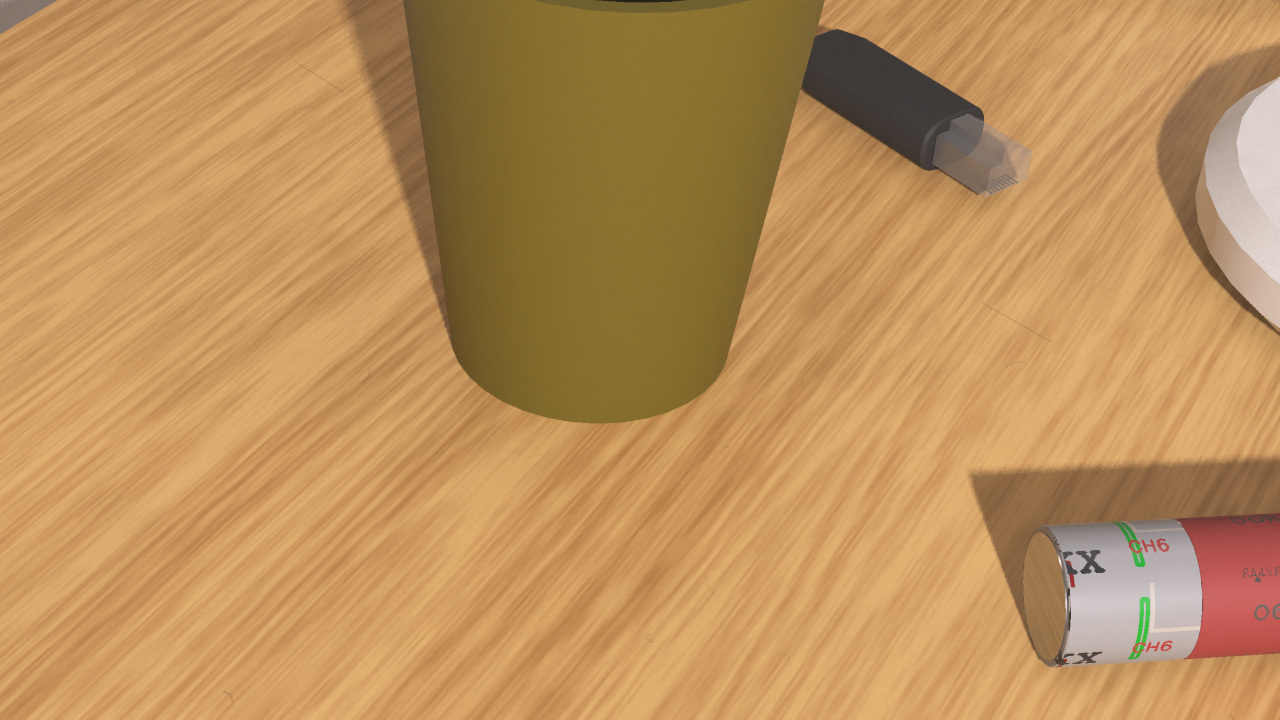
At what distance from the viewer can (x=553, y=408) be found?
375 mm

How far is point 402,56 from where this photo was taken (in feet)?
1.54

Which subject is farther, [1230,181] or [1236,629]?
[1230,181]

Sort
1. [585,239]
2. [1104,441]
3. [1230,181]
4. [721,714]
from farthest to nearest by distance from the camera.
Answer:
[1230,181]
[1104,441]
[585,239]
[721,714]

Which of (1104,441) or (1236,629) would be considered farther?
(1104,441)

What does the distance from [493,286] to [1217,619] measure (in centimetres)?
12.3

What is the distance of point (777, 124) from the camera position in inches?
13.81

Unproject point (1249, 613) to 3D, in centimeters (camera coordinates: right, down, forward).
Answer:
(8.9, 3.7, 32.9)

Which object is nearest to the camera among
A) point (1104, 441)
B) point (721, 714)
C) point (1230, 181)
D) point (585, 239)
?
point (721, 714)

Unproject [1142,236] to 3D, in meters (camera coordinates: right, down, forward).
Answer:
(0.096, -0.024, 0.432)

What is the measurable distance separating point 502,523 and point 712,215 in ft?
0.19

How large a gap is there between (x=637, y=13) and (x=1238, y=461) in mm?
135

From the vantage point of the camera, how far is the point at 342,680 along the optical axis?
0.33 meters

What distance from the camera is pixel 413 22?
1.126 ft

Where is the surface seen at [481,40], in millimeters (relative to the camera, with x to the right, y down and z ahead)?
(-23, -46, 329)

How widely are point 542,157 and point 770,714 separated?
0.292 feet

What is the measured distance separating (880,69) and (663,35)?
0.14 meters

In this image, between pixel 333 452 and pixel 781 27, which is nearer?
pixel 781 27

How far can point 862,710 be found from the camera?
32.8cm

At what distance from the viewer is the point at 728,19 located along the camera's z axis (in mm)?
324

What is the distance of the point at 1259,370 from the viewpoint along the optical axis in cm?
40.1

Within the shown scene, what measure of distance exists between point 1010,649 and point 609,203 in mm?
90

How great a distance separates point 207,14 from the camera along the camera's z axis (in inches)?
18.78
